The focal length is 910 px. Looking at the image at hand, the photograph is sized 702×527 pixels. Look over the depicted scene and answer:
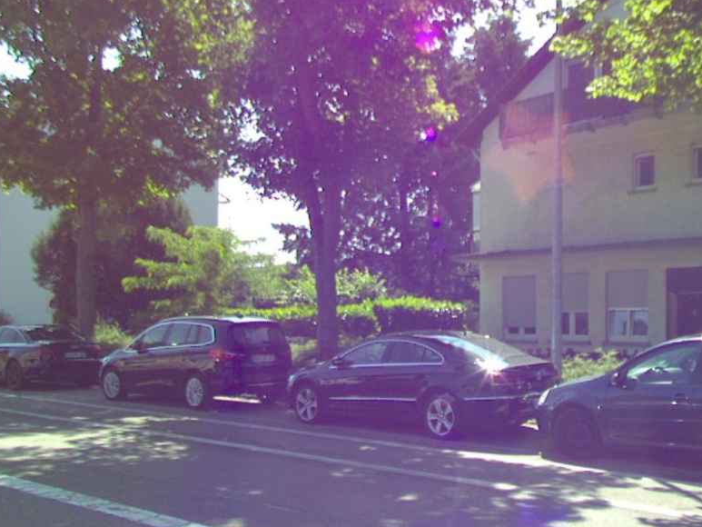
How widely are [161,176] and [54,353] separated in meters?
6.38

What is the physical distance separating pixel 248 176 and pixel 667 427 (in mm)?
10242

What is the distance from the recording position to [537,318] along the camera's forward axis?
77.5 ft

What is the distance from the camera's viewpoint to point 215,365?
15.5 meters

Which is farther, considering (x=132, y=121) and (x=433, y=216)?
(x=433, y=216)

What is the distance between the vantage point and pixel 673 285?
20233mm

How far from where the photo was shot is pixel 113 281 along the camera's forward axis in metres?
30.5

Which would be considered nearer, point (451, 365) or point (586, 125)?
point (451, 365)

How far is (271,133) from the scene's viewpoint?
17.8 metres

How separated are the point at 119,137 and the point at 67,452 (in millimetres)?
16421

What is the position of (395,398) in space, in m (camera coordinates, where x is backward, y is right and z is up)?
(-12.37, 0.63, -1.80)

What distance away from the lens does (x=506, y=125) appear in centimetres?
2303

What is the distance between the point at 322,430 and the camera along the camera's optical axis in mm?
13561

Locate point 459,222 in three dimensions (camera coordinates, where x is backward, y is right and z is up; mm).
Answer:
(-40923, 5003, 1832)

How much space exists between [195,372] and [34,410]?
301 centimetres

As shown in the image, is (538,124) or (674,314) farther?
(538,124)

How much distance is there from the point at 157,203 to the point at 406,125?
1692 centimetres

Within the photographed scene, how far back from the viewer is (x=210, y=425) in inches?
560

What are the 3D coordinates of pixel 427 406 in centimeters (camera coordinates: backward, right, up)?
(-1212, 105, -188)

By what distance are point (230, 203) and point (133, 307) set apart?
21050 mm

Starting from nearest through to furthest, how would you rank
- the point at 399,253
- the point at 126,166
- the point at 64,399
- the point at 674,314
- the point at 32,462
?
the point at 32,462 → the point at 64,399 → the point at 674,314 → the point at 126,166 → the point at 399,253

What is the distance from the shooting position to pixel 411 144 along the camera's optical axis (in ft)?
58.3

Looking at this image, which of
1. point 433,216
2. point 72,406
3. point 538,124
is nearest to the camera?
point 72,406
